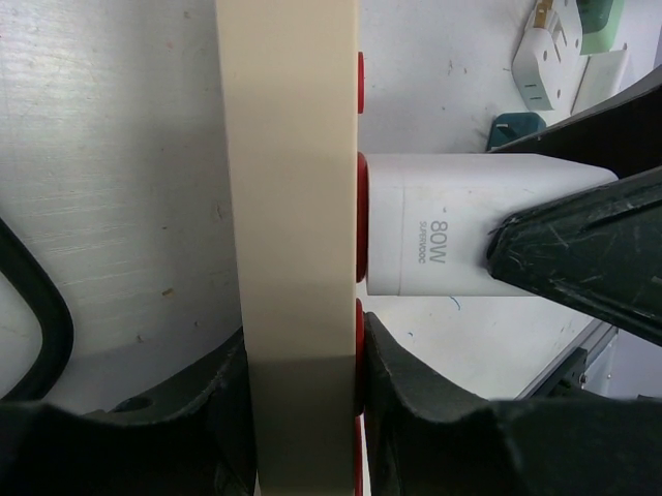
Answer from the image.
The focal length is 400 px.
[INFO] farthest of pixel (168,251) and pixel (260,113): Pixel (168,251).
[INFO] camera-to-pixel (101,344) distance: 113 mm.
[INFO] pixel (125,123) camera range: 107 mm.
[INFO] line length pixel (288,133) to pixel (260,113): 7 mm.
